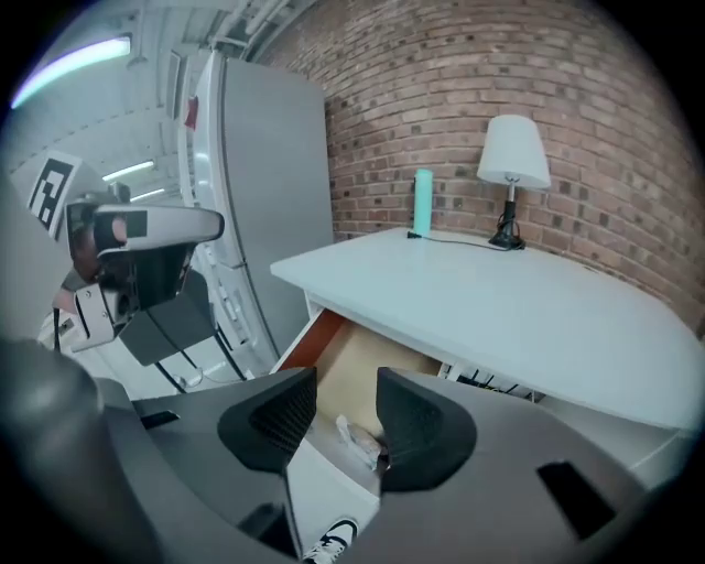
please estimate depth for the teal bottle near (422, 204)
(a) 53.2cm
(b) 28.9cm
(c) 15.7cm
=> (a)
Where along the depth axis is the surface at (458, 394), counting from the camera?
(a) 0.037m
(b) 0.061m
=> (b)
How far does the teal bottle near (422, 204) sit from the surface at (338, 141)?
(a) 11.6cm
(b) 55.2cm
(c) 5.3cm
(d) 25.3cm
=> (b)
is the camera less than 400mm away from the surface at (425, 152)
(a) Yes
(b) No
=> (b)
